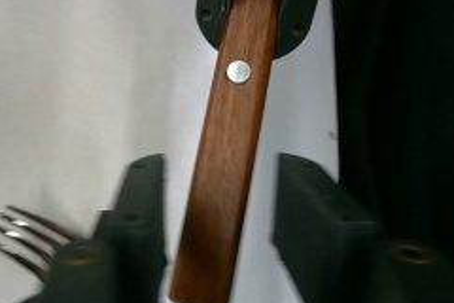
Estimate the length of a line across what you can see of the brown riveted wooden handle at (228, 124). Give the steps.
Physical size ≈ 1.4 cm
Edges: (204, 119), (258, 130)
Apparent size = √((258 - 204)² + (130 - 119)²) = 55 px
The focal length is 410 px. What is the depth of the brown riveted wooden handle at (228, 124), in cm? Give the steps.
Depth = focal length · physical size / apparent size = 410 · 1.4 / 55 = 10.4 cm
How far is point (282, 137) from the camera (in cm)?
16.6
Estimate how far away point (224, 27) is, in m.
0.11
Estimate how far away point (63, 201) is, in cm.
16.7
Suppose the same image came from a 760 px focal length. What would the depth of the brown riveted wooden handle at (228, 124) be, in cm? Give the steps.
Depth = focal length · physical size / apparent size = 760 · 1.4 / 55 = 19.3 cm
